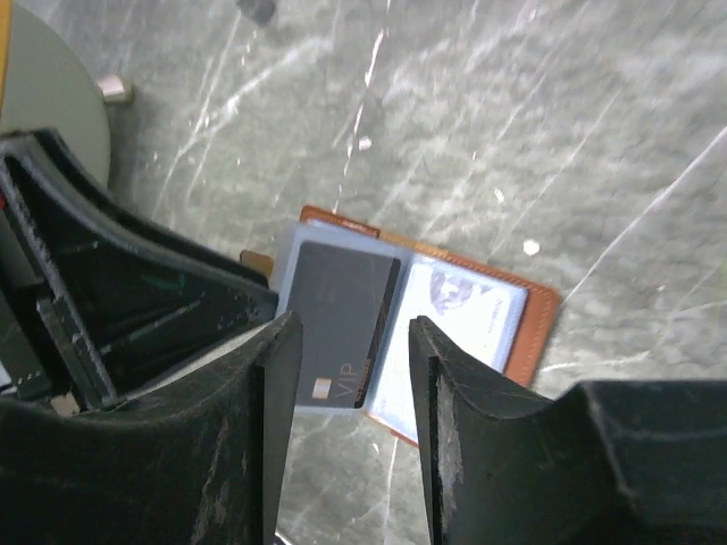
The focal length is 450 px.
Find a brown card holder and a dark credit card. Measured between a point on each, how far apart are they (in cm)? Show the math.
Brown card holder: at (541, 305), depth ≈ 20.7 cm
Dark credit card: at (342, 290), depth ≈ 22.3 cm
Offset in the image plane ≈ 9.3 cm
Depth offset = 22.3 − 20.7 = 1.6 cm
Distance = √(offset in the image plane² + depth offset²) = √(9.3² + 1.6²) = 9.4 cm
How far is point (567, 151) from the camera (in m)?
0.20
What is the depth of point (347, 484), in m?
0.27
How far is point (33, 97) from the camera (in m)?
0.31
